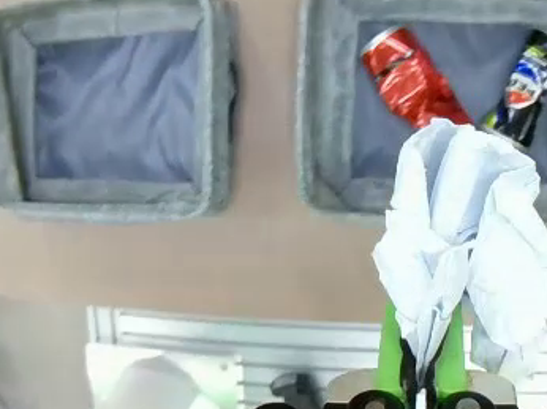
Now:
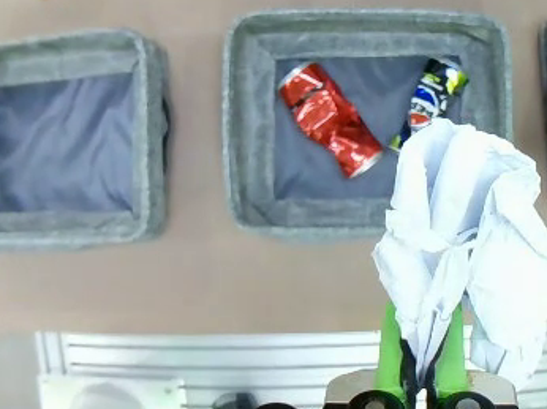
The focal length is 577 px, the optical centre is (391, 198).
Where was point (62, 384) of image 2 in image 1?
[111, 355]
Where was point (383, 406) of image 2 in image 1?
on the gripper
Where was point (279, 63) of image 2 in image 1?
[362, 26]
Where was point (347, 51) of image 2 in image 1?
[439, 15]
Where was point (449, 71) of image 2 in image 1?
out of view
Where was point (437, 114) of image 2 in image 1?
[539, 94]
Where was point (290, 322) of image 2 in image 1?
[361, 312]
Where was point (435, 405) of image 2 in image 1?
on the gripper
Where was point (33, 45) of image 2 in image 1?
out of view
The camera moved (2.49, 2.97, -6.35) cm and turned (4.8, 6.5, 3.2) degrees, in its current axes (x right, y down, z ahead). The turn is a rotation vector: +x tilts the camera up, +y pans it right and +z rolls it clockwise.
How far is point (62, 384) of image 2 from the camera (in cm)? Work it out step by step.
In image 1: (111, 355)
Lens distortion: too large to triangulate
Depth by eye ≈ 74.8 cm
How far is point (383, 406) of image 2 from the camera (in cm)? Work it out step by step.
In image 1: it moves with the camera, so can't triangulate
Depth by eye ≈ 11.3 cm
